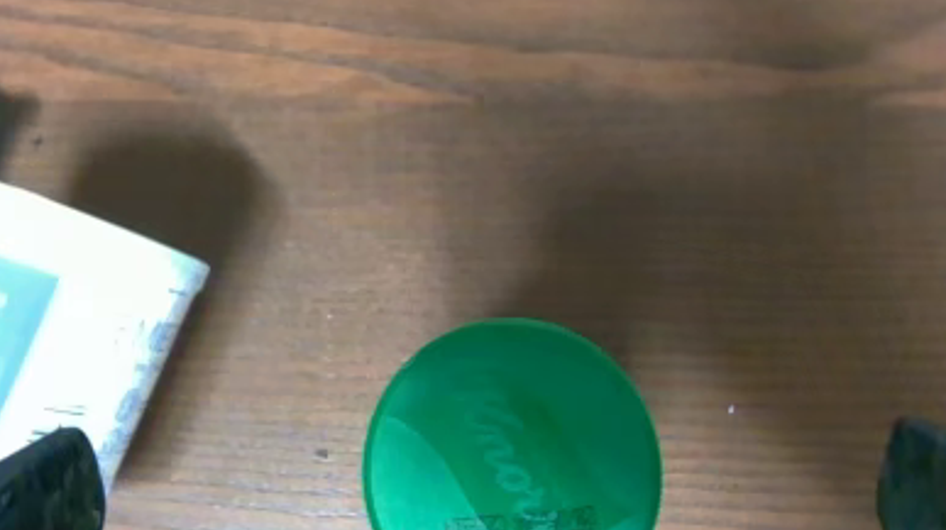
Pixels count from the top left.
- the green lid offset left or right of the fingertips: Right 0.8 centimetres
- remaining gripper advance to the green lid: 6.0 centimetres
